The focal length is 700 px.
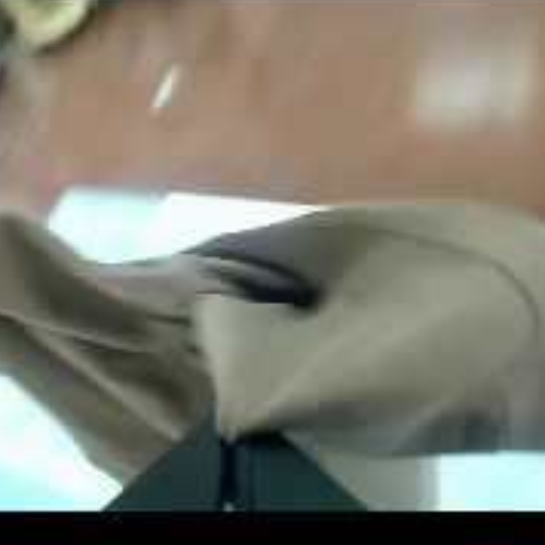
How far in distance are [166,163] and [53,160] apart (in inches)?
8.83

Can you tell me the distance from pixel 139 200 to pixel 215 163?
0.12 metres

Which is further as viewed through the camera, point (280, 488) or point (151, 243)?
point (151, 243)

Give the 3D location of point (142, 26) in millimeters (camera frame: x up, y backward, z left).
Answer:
(429, -1223, 227)

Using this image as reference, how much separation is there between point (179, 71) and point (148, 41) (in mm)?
132

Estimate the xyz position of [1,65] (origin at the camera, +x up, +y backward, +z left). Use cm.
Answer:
(40.0, -133.7, 52.3)

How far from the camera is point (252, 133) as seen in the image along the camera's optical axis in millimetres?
955

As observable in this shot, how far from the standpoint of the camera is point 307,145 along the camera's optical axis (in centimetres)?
90.2

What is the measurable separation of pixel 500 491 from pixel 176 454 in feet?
1.66

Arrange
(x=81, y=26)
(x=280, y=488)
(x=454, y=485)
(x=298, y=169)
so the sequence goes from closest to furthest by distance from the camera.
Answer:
(x=280, y=488), (x=454, y=485), (x=298, y=169), (x=81, y=26)

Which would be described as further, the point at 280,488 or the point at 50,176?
the point at 50,176

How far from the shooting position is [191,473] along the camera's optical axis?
0.484 ft

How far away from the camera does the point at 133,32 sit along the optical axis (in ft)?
4.02

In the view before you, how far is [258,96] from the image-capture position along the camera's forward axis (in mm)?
994

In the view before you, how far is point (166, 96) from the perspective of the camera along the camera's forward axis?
3.529 feet

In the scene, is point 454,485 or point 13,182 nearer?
point 454,485

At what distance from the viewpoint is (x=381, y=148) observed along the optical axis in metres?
0.85

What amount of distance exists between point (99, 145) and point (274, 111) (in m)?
0.29

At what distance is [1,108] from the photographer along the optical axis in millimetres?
1245

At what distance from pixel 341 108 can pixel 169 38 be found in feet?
1.31

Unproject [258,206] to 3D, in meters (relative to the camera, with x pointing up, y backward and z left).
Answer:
(0.081, -0.865, 0.017)

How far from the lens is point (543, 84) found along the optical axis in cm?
81.5

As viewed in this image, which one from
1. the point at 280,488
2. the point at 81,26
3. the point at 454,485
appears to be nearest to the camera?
the point at 280,488
